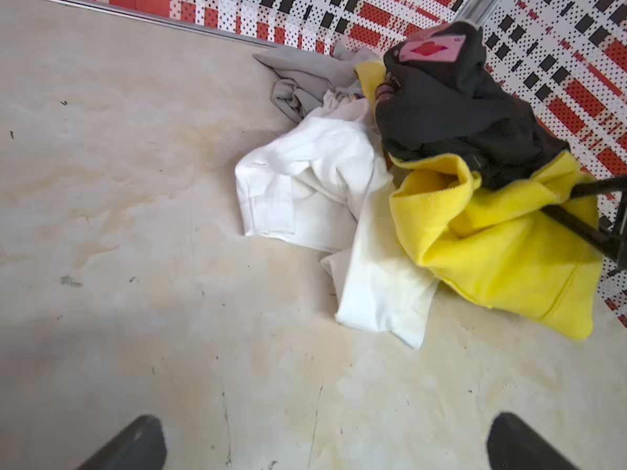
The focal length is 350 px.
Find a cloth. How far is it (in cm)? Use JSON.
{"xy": [313, 184], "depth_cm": 30.8}
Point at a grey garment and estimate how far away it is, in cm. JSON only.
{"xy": [313, 73], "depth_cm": 47.2}
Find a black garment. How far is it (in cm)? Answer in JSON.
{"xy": [449, 110], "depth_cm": 28.7}
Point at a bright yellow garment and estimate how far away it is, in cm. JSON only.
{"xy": [512, 260], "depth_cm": 31.1}
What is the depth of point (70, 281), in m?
0.204
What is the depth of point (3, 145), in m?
0.230
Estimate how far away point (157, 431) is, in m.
0.108
